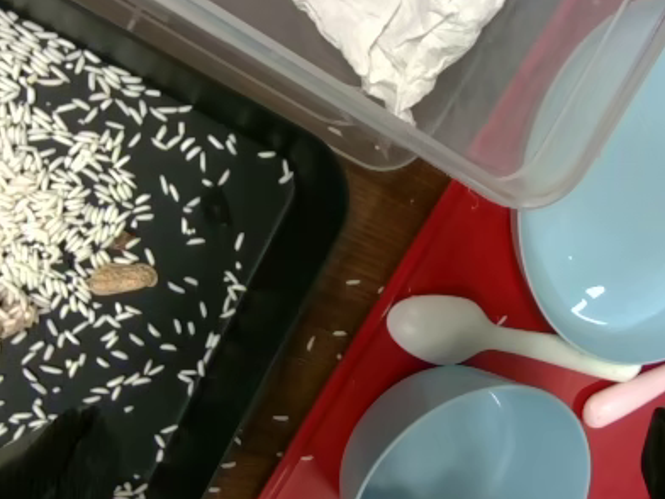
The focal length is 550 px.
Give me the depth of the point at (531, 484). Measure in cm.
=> 26.9 cm.
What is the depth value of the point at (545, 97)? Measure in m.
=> 0.232 m.
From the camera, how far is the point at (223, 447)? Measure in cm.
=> 23.0 cm.
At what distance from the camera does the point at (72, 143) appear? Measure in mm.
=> 198 mm.
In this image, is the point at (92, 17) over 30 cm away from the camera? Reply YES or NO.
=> NO.
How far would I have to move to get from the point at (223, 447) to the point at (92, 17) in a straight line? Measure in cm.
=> 16.7 cm.
